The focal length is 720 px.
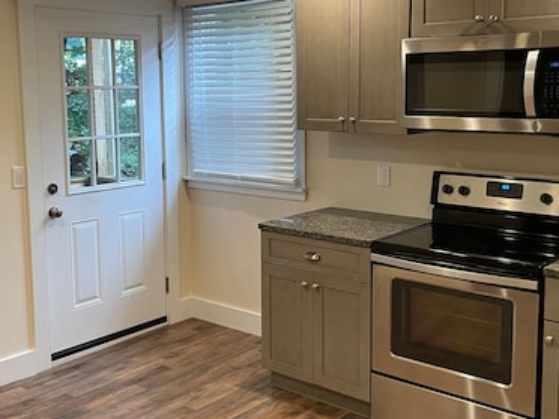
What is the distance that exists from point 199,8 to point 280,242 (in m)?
1.75

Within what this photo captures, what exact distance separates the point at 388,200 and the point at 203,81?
149cm

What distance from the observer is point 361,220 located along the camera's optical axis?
367cm

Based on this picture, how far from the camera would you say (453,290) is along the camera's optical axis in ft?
9.68

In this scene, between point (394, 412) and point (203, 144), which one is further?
point (203, 144)

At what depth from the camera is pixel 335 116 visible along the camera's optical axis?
11.6 ft

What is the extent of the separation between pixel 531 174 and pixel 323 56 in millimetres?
1128

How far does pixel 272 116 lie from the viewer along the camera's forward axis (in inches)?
165

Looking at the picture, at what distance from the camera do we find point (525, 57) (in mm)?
2876

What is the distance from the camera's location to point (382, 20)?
130 inches

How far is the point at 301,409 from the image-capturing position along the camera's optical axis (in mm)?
3553

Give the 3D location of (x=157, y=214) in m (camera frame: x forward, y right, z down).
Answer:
(4.61, -0.79, 0.03)

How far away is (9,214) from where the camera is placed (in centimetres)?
379

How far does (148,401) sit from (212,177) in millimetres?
1530

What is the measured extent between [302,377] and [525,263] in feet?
4.35

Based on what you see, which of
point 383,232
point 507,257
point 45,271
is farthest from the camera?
point 45,271

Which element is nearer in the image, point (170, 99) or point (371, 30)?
point (371, 30)

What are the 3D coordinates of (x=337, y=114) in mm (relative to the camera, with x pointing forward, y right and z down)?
(3527, 285, -469)

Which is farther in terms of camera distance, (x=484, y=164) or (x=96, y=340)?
(x=96, y=340)

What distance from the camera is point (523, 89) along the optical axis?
2878mm

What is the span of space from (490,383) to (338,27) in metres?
1.75

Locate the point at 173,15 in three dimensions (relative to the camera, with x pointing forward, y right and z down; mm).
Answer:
(4501, -676, -1237)

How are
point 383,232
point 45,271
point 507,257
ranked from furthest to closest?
point 45,271
point 383,232
point 507,257
